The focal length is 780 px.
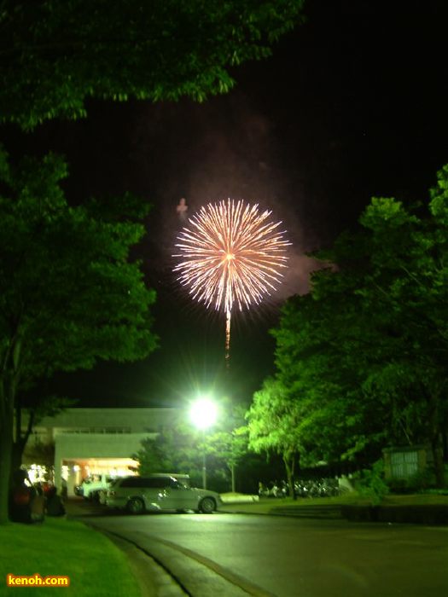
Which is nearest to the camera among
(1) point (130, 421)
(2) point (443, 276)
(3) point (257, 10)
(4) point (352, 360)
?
(3) point (257, 10)

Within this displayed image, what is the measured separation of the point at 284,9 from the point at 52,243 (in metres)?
9.74

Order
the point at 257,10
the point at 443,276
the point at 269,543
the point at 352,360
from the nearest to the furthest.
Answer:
the point at 257,10 → the point at 269,543 → the point at 443,276 → the point at 352,360

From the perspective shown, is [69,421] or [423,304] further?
[69,421]

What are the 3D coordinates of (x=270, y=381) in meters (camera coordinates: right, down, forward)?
(2.35, 4.24, 39.72)

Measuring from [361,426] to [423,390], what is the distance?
19.1 ft

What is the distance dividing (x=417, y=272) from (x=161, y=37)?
653 inches

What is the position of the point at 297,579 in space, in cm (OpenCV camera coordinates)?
(103, 396, 1098)

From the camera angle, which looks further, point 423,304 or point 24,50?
point 423,304

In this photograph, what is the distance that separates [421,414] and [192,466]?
1975cm

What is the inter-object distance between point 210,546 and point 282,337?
20.6 m

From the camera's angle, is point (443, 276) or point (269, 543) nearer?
point (269, 543)

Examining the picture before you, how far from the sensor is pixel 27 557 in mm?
11148

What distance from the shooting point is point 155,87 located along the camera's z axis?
927 centimetres

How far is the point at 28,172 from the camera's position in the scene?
59.4 ft

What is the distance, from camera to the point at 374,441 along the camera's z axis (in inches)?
1423

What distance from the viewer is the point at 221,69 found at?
9242mm

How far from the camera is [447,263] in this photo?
23672 mm

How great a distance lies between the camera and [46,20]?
8.62m

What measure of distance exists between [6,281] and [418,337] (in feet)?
40.9

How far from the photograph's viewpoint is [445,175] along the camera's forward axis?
77.4 ft

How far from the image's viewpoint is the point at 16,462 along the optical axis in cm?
2697

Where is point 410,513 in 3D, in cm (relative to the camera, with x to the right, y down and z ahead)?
(534, 615, 2228)
